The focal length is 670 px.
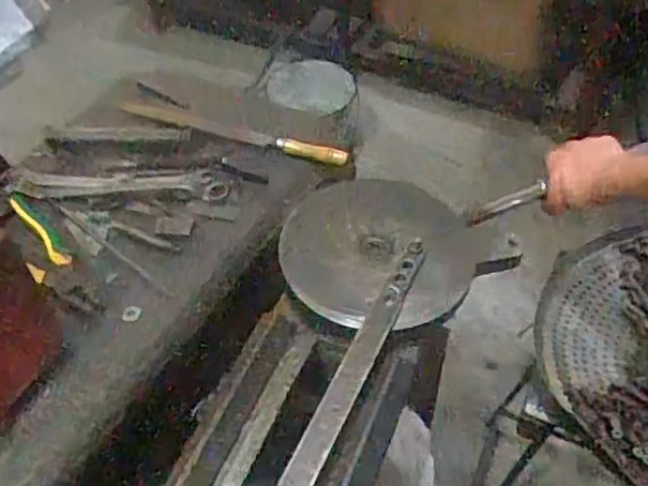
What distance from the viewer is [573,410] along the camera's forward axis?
763 millimetres

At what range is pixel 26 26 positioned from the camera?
75.1cm

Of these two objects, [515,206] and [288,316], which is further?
[515,206]

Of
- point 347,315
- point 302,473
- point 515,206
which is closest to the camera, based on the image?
point 302,473

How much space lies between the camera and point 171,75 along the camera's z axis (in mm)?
843

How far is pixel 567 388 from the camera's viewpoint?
0.77 m

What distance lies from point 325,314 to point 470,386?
0.28 meters

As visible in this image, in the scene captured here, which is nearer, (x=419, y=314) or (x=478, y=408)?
(x=419, y=314)

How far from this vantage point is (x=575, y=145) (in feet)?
2.30

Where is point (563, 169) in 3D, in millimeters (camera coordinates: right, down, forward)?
(249, -76, 693)

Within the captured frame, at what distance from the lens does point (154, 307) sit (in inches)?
26.17

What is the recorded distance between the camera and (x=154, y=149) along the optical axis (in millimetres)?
804

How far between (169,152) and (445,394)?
0.43m

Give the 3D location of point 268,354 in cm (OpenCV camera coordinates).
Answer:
(-5.0, 10.1, 60.9)

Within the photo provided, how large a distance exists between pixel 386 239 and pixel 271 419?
203 millimetres

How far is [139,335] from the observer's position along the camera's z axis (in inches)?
25.42

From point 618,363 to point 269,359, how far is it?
16.49 inches

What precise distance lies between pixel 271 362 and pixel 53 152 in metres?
0.37

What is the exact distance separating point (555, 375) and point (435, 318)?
24.9 centimetres

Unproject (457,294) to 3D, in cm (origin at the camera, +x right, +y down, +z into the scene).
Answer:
(12.2, 4.7, 61.3)

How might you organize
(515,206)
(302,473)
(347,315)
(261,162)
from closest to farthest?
(302,473)
(347,315)
(515,206)
(261,162)

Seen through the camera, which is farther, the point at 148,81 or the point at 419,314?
the point at 148,81

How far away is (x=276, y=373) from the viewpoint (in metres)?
0.60
